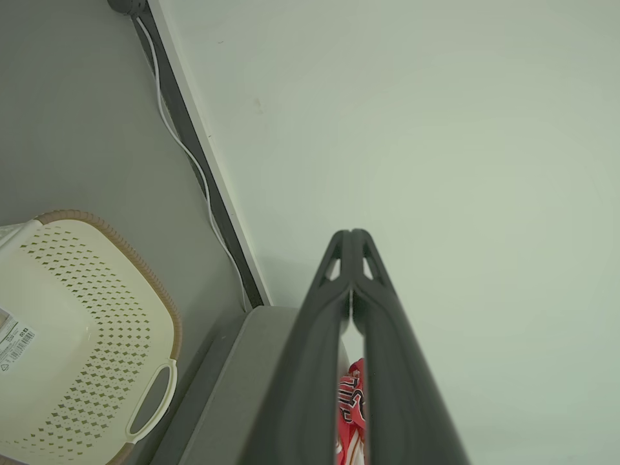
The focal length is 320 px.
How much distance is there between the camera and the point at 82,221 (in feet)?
1.107

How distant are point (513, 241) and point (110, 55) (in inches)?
31.40

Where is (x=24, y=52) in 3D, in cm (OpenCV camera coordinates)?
(-34.5, -21.8, 38.4)

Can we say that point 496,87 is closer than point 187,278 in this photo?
Yes

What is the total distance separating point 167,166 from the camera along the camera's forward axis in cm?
61.8

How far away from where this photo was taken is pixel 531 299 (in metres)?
0.700

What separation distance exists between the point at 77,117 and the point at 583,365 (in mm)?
1221

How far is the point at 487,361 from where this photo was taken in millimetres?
876

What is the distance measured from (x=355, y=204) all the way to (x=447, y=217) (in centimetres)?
19.2

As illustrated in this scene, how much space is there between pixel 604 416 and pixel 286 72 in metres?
1.287

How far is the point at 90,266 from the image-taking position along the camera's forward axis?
0.408 meters

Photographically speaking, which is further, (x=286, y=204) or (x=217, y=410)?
(x=286, y=204)

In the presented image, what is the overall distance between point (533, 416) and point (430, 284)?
2.204 feet

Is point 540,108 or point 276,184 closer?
point 540,108

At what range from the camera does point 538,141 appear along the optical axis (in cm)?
48.4

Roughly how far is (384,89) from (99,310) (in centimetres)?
54.8

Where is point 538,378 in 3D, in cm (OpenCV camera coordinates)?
(65.9, 42.4, 84.9)

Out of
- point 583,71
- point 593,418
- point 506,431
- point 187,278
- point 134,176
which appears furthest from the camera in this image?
point 506,431

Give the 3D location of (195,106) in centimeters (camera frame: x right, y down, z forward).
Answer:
(-21.3, -23.5, 60.1)

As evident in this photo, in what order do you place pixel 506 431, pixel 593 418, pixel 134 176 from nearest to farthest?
pixel 134 176, pixel 593 418, pixel 506 431

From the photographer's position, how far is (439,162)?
56.1 centimetres

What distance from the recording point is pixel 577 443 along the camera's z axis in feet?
2.857

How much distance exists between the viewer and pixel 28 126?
0.394 meters
